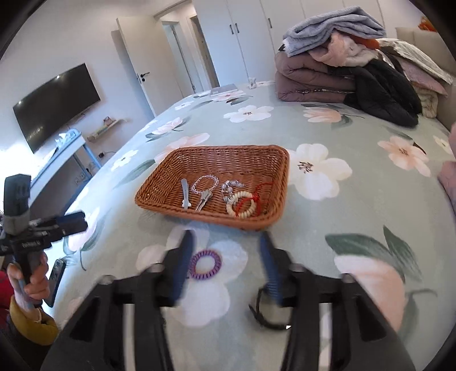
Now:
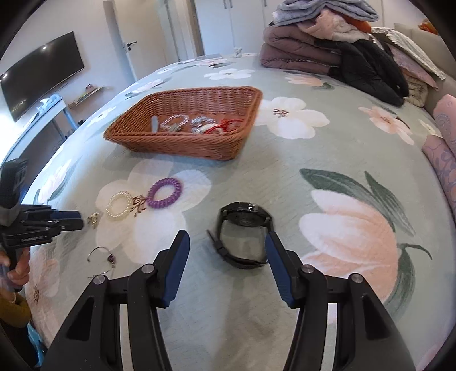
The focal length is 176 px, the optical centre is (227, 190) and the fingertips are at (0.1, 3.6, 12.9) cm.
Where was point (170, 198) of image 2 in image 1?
[212, 270]
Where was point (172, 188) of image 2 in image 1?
[212, 261]
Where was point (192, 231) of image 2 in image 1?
[235, 301]
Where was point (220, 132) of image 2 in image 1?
[253, 206]
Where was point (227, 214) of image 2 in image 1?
[263, 287]
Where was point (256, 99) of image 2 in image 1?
[285, 163]
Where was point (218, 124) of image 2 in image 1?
[249, 194]
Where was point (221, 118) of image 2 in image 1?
[250, 181]
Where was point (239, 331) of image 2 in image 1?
out of view
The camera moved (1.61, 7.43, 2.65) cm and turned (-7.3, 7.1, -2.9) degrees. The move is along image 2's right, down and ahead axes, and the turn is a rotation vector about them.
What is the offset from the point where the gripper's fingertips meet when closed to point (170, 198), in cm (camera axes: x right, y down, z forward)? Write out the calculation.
Match in image 1: (212, 270)
Lens distortion: too large to triangulate
Estimated depth ≈ 22.1 cm
Right of the camera ≈ -7.4 cm
Down from the camera ≈ 1.0 cm
Offset = (right, down, depth) − fingertips = (-7.4, 1.0, 22.1) − (0.1, 3.6, 12.9) = (-7.5, -2.6, 9.2) cm
Would the fingertips close on that exact spot? no
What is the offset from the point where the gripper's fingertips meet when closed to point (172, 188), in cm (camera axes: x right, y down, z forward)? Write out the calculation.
Match in image 1: (212, 261)
Lens distortion: too large to triangulate
Estimated depth ≈ 23.3 cm
Right of the camera ≈ -7.5 cm
Down from the camera ≈ -0.2 cm
Offset = (right, down, depth) − fingertips = (-7.5, -0.2, 23.3) − (0.1, 3.6, 12.9) = (-7.6, -3.8, 10.4) cm
Would the fingertips close on that exact spot? no
